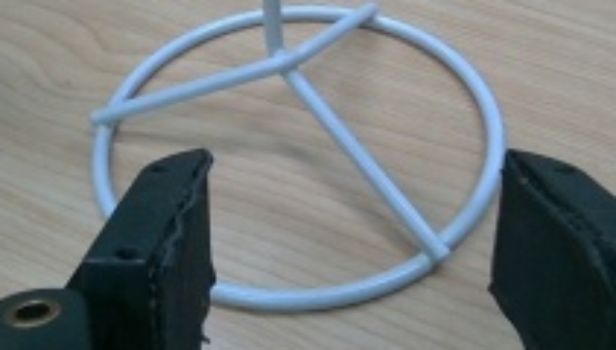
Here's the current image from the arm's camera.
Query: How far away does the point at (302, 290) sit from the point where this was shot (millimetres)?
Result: I'd say 172 mm.
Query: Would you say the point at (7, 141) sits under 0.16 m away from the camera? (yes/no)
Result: No.
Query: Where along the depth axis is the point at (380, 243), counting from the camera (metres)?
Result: It's about 0.185 m away.
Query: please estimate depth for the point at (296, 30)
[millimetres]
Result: Estimated at 252 mm.
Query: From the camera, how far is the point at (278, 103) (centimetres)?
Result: Its depth is about 22.5 cm.
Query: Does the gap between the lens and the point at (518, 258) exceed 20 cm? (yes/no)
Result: No.
